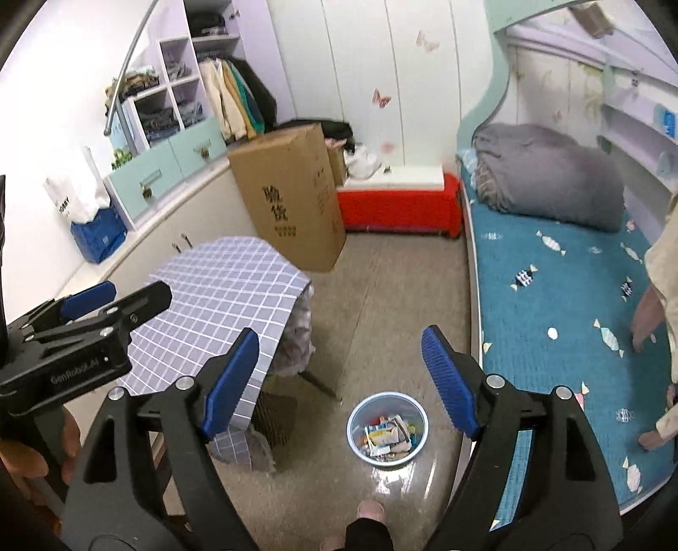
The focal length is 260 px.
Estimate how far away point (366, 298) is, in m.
1.43
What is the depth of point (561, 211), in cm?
88.9
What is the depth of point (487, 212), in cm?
109.4
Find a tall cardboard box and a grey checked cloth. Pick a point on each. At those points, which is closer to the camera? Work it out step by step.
Tall cardboard box: pixel (281, 171), depth ~ 124.4 cm
Grey checked cloth: pixel (229, 285), depth ~ 60.3 cm
Comparison: 60.3 < 124.4
Closer to the camera: grey checked cloth
